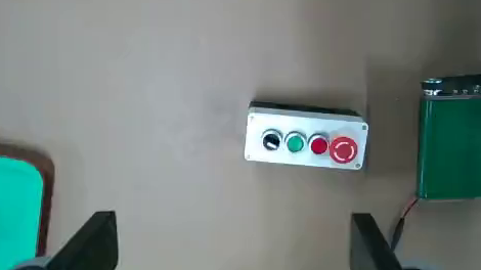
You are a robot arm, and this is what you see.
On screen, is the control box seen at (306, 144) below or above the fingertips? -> above
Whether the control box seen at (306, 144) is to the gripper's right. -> yes
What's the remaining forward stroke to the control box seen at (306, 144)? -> 15.5 in
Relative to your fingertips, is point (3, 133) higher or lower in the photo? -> higher
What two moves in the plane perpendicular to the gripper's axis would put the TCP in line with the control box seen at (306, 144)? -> 2.7 in right, then 3.0 in down
